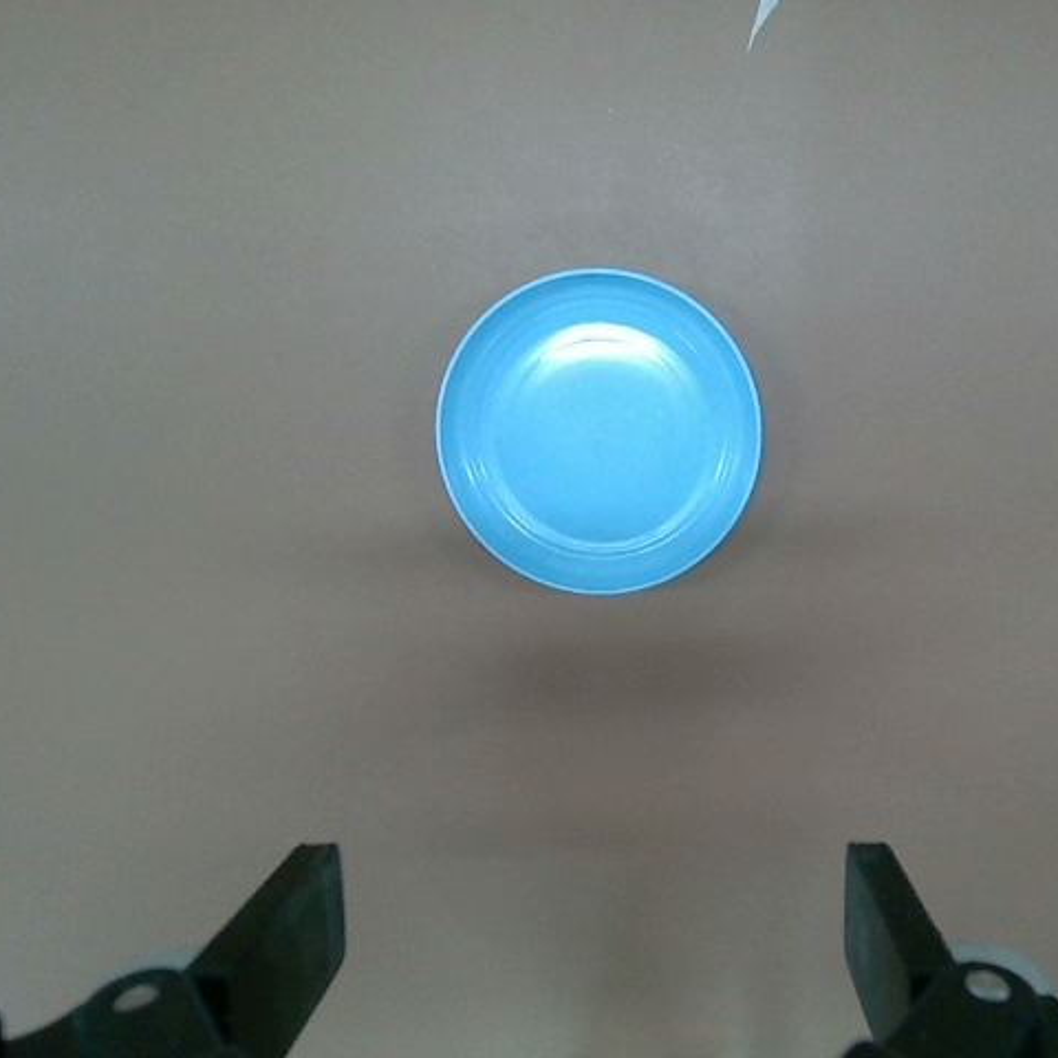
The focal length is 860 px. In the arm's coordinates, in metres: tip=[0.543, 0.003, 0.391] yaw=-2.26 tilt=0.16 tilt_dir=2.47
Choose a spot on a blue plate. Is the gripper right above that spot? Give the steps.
Blue plate: pixel (596, 402)
Spot straight below the gripper: (631, 488)
Gap right in the picture ≈ -0.020 m
Gap up in the picture ≈ 0.055 m
Picture right, in the arm's axes = (cos(yaw), sin(yaw)) = (cos(-2.26), sin(-2.26)) = (-0.636, -0.772)
Picture up, in the arm's axes = (-sin(yaw), cos(yaw)) = (0.772, -0.636)
Move = gap right × picture right + gap up × picture up = -0.020 × (-0.636, -0.772) + 0.055 × (0.772, -0.636) = (0.055, -0.020) m
Target = tip + move = (0.543, 0.003) + (0.055, -0.020) = (0.598, -0.017) m
Length of the move = √(0.055² + (-0.020)²) = 0.059 m
Lined up (within 0.02 m)? 0.059 ≥ 0.02, so no
